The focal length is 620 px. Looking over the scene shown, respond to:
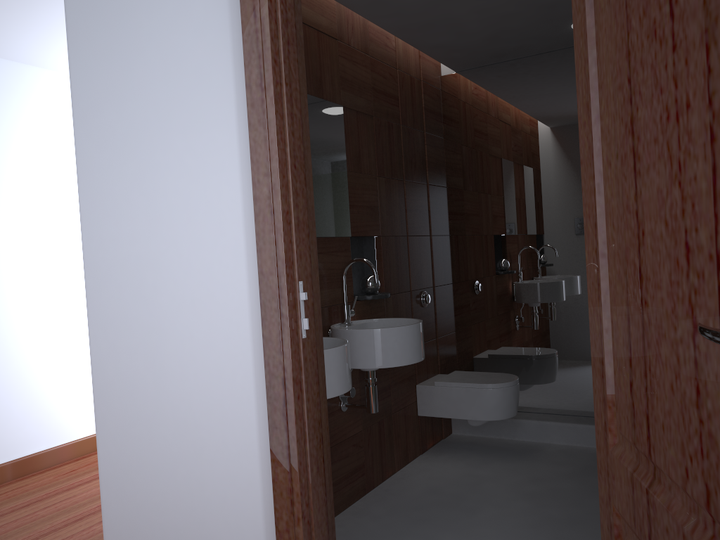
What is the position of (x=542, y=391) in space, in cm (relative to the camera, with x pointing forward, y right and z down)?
(385, 113, 75)

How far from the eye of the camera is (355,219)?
309cm

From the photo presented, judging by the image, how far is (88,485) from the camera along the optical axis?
344cm

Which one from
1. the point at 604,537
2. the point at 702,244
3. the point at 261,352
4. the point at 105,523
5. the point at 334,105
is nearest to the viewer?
the point at 702,244

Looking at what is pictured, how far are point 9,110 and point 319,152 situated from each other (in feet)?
7.01

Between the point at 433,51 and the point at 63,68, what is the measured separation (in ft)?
7.61

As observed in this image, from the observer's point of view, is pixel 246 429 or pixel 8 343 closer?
pixel 246 429

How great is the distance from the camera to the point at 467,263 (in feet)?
13.3

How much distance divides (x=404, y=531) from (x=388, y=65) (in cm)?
239

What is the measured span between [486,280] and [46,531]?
2764 mm

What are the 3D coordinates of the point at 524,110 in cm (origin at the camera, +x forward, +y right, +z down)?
(382, 101, -97)

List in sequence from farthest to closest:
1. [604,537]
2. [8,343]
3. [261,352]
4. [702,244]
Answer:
1. [8,343]
2. [261,352]
3. [604,537]
4. [702,244]

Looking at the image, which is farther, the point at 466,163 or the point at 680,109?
the point at 466,163

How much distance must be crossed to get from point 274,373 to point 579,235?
2703 mm

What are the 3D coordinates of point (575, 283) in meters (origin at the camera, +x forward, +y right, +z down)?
(3.72, 1.28, 0.08)

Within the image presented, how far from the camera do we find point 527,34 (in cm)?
340

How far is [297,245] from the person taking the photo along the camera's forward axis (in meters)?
1.49

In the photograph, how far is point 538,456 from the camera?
346 cm

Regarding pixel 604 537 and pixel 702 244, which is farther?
pixel 604 537

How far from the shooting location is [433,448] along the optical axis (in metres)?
3.73

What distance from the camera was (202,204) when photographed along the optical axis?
165cm

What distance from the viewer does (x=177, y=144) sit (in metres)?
1.69

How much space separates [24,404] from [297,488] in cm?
291
